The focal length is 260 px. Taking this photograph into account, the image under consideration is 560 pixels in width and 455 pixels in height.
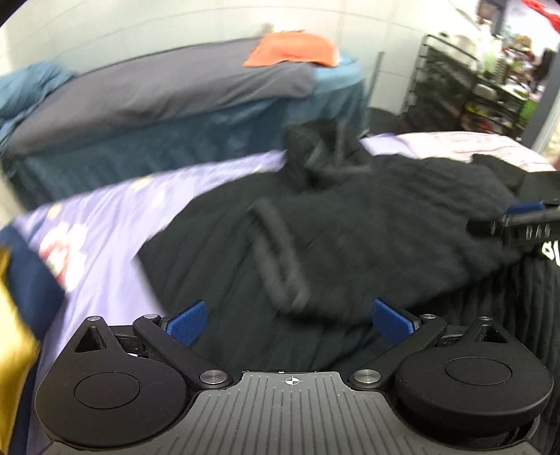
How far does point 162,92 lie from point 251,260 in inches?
26.98

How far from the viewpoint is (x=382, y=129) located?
1010 millimetres

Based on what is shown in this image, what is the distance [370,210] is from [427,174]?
0.129 m

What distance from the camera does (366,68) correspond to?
3.776 ft

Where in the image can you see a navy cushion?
[32, 290]

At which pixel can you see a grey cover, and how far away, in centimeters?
(168, 94), 62.2 centimeters

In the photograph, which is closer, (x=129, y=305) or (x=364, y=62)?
(x=129, y=305)

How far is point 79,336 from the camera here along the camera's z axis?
0.069 metres

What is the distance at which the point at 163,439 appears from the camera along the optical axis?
3.6 cm

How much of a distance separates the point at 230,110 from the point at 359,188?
1.711ft

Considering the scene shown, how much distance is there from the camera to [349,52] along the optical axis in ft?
3.575

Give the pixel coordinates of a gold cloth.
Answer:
(14, 335)

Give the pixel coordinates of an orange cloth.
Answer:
[293, 49]

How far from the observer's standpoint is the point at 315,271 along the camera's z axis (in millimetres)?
238

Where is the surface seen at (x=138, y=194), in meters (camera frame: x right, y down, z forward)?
(-0.251, -0.071, 0.380)

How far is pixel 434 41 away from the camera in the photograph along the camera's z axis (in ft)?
2.819

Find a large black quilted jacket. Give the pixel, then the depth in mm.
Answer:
(350, 231), 266 mm

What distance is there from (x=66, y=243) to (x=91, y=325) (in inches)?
14.44

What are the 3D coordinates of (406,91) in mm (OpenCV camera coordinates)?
(652, -818, 1209)

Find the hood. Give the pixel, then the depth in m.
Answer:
[322, 147], 0.366 m

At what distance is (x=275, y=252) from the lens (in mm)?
248

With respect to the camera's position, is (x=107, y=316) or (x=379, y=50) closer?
(x=107, y=316)

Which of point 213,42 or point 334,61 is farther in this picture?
point 213,42
